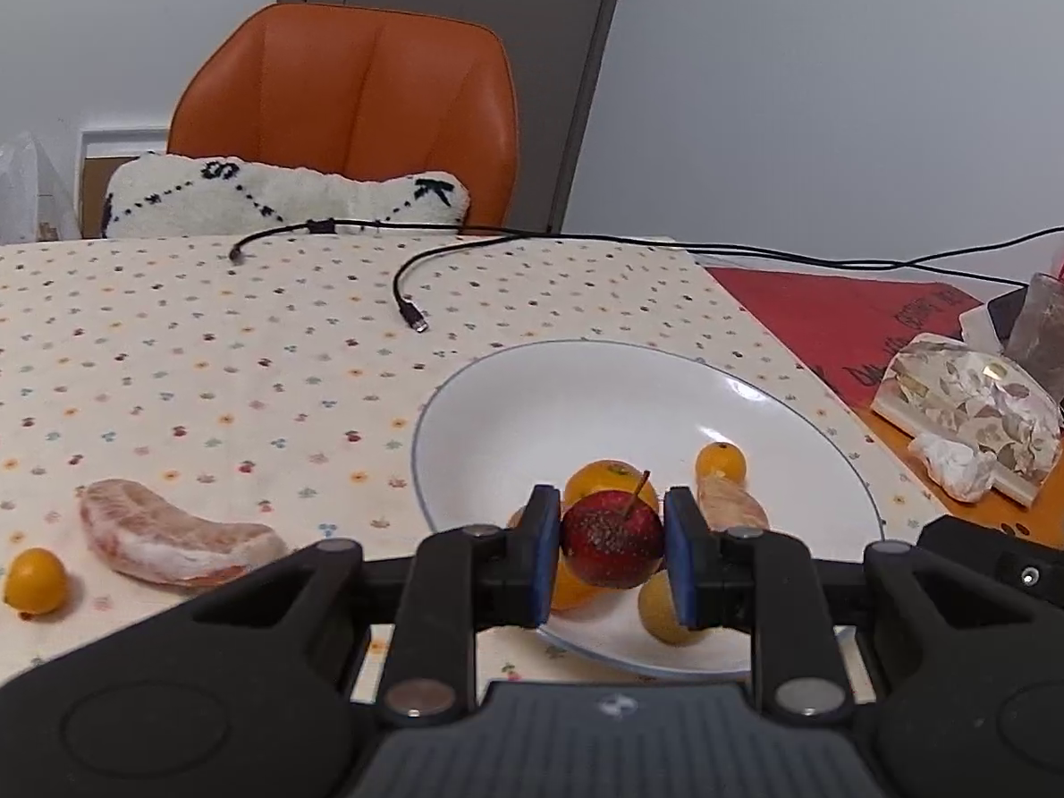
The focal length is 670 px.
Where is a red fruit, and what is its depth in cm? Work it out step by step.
Position in the image: (610, 548)
Edges: (612, 490), (612, 588)
Apparent size = 588 − 490 = 98 px
True size ≈ 2.2 cm
Distance = focal length × true size ÷ apparent size = 670 × 2.2 ÷ 98 = 15.0 cm
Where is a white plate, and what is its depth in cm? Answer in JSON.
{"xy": [540, 411], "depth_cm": 32.4}
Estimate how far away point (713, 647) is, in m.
0.23
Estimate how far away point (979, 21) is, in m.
0.78
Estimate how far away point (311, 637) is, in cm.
6.9
